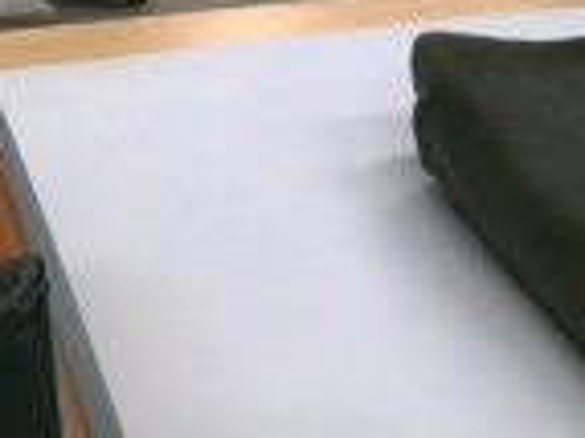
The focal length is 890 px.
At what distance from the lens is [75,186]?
346mm

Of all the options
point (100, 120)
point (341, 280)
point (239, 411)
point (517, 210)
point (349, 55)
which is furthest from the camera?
point (349, 55)

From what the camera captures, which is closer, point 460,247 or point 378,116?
point 460,247

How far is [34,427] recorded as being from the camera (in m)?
0.09

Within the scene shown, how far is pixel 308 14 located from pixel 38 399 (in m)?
0.49

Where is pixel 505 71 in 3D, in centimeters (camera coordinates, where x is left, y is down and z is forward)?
(-7.7, -5.3, 31.9)

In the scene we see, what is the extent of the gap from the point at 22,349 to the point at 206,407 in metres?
0.17

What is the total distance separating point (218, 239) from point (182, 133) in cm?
7.9

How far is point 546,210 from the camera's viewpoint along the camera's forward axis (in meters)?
0.28

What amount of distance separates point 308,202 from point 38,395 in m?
0.26

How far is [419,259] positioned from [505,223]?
0.04 meters

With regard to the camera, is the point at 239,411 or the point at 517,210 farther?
the point at 517,210

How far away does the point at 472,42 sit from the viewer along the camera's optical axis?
33.1 centimetres

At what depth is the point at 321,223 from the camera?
33.5 centimetres

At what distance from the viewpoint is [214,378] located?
0.26 metres

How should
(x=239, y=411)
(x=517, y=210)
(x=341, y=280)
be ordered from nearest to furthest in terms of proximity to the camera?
1. (x=239, y=411)
2. (x=517, y=210)
3. (x=341, y=280)

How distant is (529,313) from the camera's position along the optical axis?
29.6 centimetres

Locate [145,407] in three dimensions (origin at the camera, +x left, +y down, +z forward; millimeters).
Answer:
(41, 53, 253)

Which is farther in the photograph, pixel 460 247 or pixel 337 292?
pixel 460 247

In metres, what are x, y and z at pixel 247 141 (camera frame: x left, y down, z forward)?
(0.019, -0.033, 0.383)

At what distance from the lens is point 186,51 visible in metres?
0.46

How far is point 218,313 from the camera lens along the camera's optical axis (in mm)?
289

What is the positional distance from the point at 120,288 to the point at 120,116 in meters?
0.12
